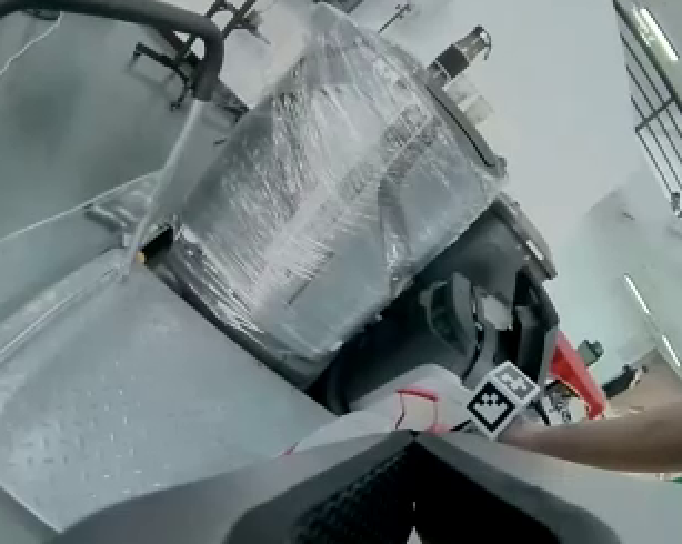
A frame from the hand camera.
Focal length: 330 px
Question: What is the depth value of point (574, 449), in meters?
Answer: 0.316

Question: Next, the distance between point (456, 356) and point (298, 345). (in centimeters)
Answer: 48.8

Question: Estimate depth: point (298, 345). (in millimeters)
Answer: 1062

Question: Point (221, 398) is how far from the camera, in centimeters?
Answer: 86.0

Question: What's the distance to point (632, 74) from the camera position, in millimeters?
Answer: 2706

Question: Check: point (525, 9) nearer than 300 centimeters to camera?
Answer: yes

